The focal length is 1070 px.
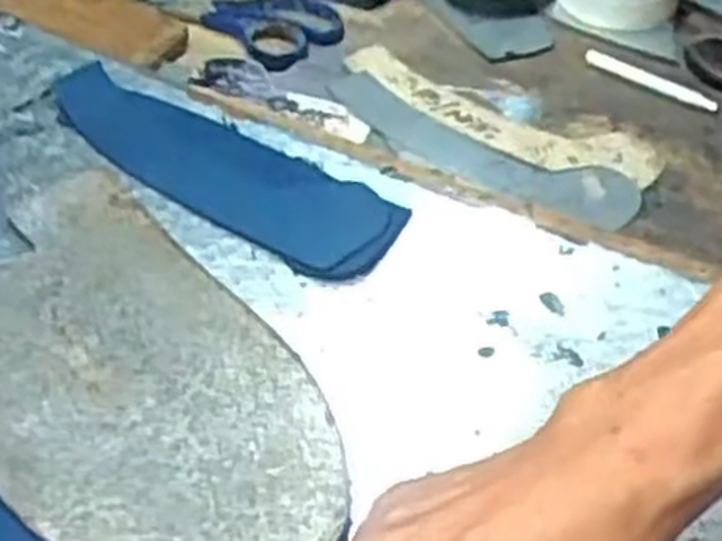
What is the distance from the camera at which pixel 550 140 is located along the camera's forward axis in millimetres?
636

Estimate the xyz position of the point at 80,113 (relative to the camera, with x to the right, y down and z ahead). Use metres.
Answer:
(-0.161, -0.090, 0.617)

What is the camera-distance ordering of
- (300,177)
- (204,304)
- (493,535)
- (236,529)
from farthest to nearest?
(300,177) > (204,304) > (236,529) > (493,535)

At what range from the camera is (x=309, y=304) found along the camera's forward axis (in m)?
0.517

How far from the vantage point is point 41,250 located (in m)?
0.541

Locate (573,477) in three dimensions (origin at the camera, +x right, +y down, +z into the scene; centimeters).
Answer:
(6.3, 6.1, 31.6)

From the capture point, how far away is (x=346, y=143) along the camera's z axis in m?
0.622

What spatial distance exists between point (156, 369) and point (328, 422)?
84 millimetres

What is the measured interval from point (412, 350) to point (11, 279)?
20.1cm

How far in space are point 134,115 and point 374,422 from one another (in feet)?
0.830

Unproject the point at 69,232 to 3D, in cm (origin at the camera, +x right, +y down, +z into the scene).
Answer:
(-14.9, -1.9, 54.6)

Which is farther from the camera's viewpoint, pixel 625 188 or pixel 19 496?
pixel 625 188

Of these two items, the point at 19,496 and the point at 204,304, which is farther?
the point at 204,304

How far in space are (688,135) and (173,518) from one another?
0.391 m

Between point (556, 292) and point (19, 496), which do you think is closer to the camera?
point (19, 496)

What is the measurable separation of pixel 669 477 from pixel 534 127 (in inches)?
14.48

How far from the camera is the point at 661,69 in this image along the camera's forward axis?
2.270ft

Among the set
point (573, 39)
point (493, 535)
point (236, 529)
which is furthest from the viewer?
point (573, 39)

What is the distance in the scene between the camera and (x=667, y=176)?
615 mm

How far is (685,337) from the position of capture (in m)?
0.332

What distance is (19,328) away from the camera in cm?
50.2

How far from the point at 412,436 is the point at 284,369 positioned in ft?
0.219

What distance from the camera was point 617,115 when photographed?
25.94 inches
